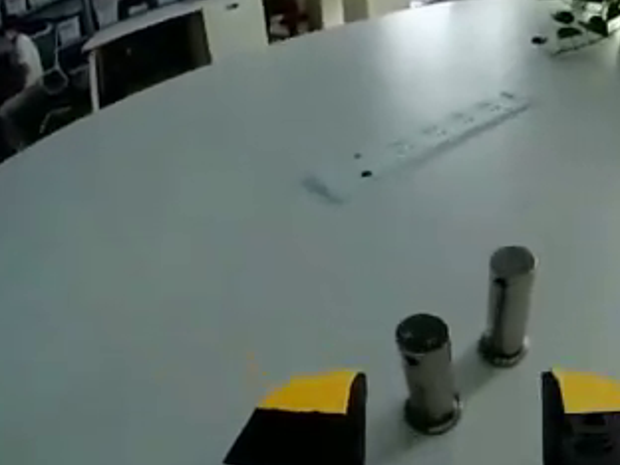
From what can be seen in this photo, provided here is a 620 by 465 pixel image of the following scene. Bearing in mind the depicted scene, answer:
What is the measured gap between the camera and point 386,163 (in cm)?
36.2

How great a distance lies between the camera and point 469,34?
2.222 feet

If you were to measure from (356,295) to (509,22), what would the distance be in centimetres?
78.4

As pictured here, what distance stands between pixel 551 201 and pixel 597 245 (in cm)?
5.7

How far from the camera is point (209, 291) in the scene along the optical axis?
0.283m

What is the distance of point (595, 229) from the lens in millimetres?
240

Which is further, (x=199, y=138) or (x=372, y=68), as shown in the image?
(x=372, y=68)

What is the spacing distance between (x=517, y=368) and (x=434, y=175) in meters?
0.189

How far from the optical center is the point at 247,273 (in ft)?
0.948

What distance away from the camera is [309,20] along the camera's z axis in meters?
3.562

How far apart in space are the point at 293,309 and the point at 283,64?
0.545 m

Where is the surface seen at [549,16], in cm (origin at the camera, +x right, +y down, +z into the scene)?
(52.8, -50.6, 76.6)

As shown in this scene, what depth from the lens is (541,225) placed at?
0.258 m

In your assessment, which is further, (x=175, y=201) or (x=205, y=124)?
(x=205, y=124)

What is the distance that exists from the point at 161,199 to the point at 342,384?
0.335 meters

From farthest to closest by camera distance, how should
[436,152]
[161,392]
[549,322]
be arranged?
[436,152]
[161,392]
[549,322]

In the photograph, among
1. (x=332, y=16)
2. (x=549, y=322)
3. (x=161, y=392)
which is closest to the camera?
(x=549, y=322)

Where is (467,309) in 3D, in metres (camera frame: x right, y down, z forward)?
(0.087, 0.044, 0.222)

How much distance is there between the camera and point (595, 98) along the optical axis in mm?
397

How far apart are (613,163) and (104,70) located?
4711mm

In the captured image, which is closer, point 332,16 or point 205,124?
point 205,124

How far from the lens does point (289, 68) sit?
0.660 meters

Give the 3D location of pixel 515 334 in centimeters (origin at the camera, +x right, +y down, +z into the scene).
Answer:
(9.3, 5.0, 17.6)
